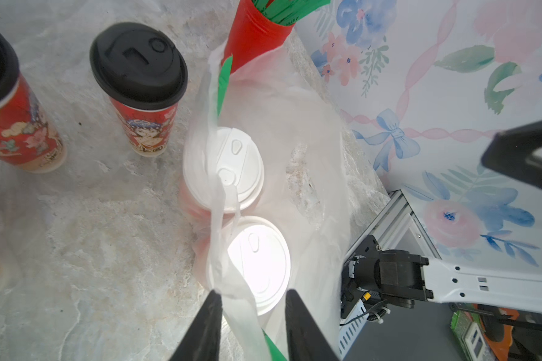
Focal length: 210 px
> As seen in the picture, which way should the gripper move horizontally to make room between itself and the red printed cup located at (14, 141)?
Right
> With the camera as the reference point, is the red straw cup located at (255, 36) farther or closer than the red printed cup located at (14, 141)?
Farther
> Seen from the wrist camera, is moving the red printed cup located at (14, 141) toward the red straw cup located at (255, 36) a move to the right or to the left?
Right
